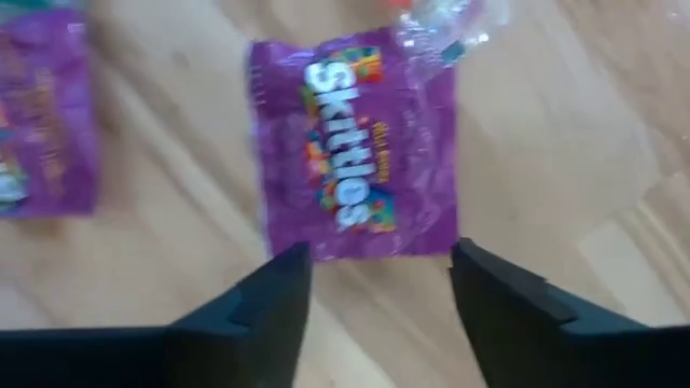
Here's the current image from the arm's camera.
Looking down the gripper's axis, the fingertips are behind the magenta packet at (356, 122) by 29 mm.
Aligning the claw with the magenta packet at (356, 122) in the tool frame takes 8 mm left and 36 mm up.
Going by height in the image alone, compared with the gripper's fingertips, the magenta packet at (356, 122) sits higher.
